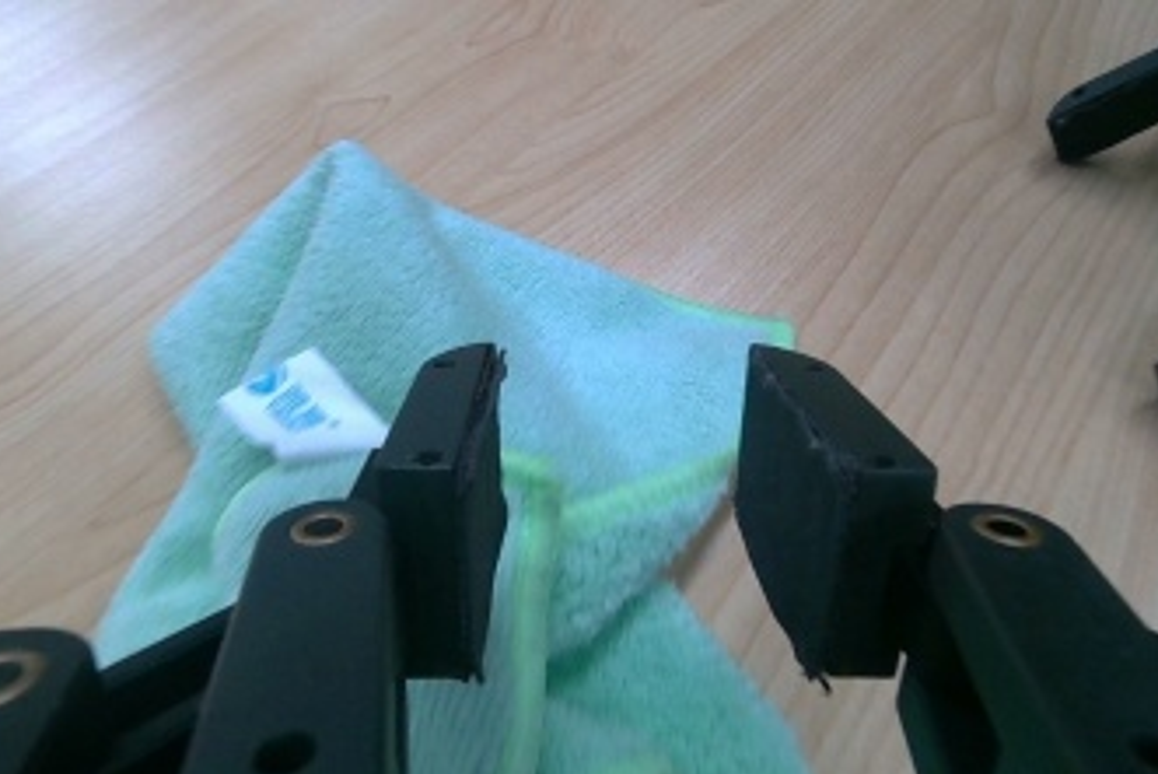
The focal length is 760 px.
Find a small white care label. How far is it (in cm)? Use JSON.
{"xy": [299, 411], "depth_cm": 17.2}
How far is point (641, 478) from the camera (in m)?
0.181
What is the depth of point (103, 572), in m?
0.167
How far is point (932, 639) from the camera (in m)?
0.074
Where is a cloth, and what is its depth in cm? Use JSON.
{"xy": [617, 740], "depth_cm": 15.2}
